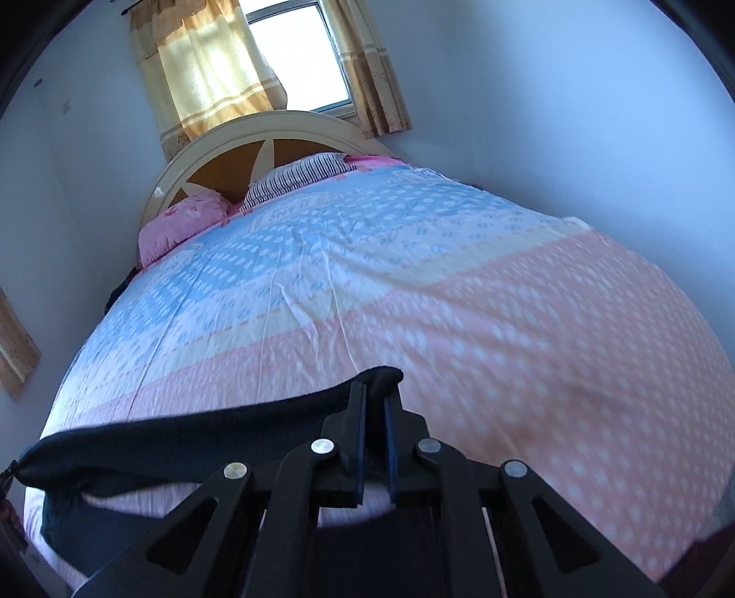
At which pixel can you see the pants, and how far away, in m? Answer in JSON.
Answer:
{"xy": [184, 437], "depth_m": 0.152}

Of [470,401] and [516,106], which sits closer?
[470,401]

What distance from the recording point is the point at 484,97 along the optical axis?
1163 mm

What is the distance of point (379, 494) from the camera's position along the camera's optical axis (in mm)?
148

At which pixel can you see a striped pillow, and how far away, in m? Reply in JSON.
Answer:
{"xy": [299, 177], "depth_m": 1.272}

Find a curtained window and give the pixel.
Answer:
(299, 55)

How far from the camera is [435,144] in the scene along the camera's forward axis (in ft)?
5.215

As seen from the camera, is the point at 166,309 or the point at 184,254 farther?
the point at 184,254

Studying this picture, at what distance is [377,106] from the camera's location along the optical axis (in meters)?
1.362

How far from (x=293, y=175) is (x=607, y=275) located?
1.414 metres

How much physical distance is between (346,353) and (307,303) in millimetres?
143

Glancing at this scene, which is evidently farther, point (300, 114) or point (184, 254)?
point (300, 114)

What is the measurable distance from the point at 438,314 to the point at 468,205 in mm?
388

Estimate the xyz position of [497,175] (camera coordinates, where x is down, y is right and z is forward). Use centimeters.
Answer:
(-85.9, 78.1, 145.4)

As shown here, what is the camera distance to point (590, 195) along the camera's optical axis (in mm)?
834

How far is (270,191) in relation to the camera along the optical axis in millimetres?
1281

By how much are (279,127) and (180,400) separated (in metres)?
1.633

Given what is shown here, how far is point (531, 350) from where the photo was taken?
0.222 m

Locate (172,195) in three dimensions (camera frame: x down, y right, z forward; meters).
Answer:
(-0.788, -1.287, 1.384)

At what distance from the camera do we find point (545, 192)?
1113 mm
